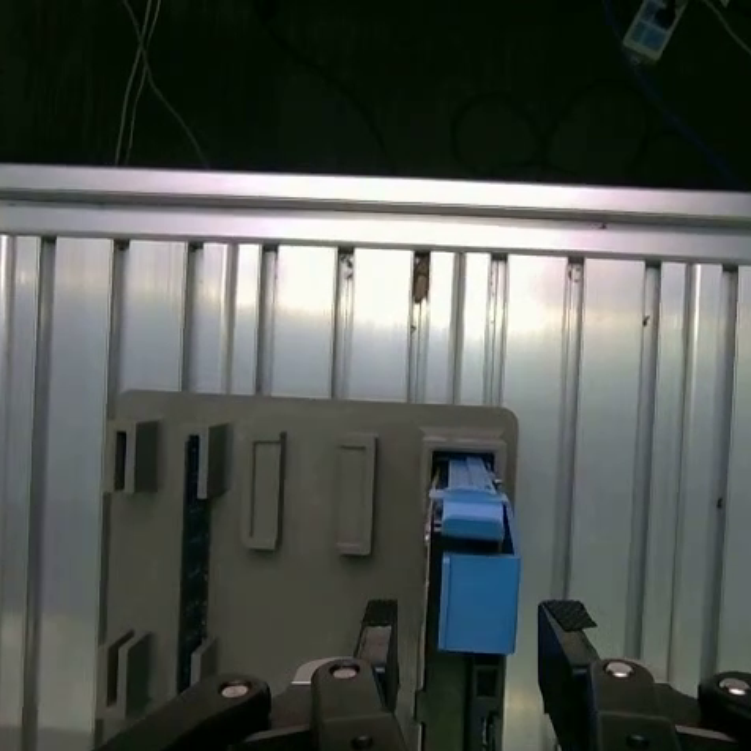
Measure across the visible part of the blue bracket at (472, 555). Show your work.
Actual span ~ 2.0 cm
Edge pixels: (442, 557), (516, 553)
Apparent span = sqrt((516 - 442)**2 + (557 - 553)**2) = 74 px
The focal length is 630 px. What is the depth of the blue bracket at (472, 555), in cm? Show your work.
Depth = focal length * actual span / apparent span = 630 * 2.0 / 74 = 17.0 cm
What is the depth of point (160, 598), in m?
0.321
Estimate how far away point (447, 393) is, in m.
0.327
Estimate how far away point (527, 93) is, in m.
1.148
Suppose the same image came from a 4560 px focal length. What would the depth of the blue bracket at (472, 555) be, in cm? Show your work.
Depth = focal length * actual span / apparent span = 4560 * 2.0 / 74 = 123.2 cm
